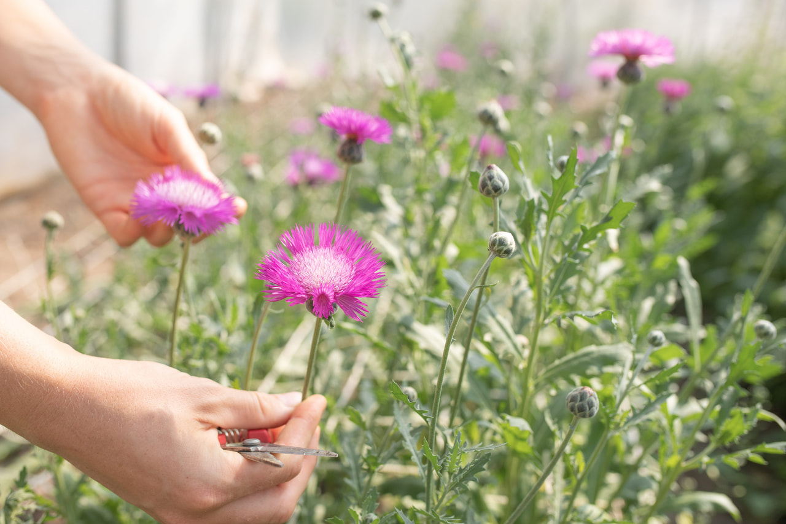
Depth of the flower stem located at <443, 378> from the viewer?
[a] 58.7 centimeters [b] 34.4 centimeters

b

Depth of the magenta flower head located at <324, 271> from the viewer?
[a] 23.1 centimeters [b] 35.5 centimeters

b

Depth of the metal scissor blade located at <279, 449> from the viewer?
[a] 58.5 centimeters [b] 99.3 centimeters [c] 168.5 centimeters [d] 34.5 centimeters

d

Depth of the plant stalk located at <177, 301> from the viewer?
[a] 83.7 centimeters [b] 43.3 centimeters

b

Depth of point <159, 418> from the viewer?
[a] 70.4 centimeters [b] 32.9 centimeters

b

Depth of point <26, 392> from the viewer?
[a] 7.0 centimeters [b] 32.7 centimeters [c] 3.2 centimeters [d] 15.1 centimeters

b

